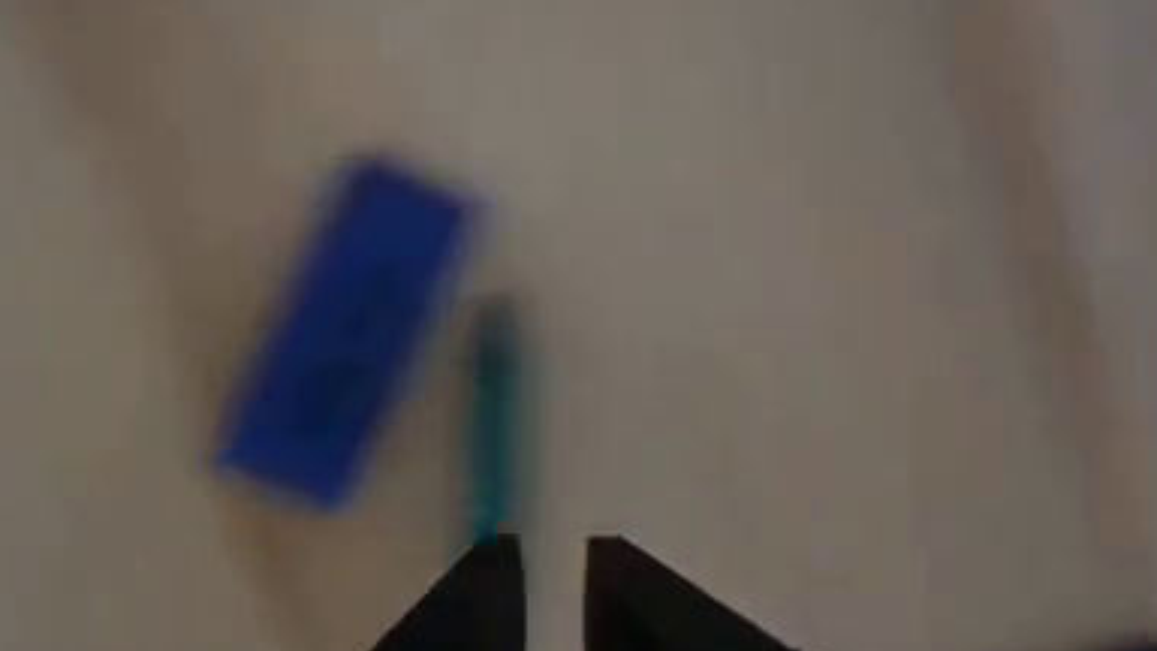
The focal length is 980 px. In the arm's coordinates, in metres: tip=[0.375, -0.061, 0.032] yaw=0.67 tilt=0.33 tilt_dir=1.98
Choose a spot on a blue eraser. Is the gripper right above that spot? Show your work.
Blue eraser: at (323, 384)
Spot straight below the gripper: (521, 536)
Offset right in the image: about -0.030 m
Offset up in the image: about 0.024 m
Image right, in the arm's axes = (cos(yaw), sin(yaw)) = (cos(0.67), sin(0.67)) = (0.784, 0.621)
Image up, in the arm's axes = (-sin(yaw), cos(yaw)) = (-0.621, 0.784)
Move = offset right * image right + offset up * image up = -0.030 * (0.784, 0.621) + 0.024 * (-0.621, 0.784) = (-0.038, 0.000) m
Goal = tip + move = (0.375, -0.061) + (-0.038, 0.000) = (0.337, -0.061) m
Distance to move = sqrt((-0.038)^2 + 0.000^2) = 0.038 m
Lined up (within 0.02 m)? 0.038 >= 0.02, so no
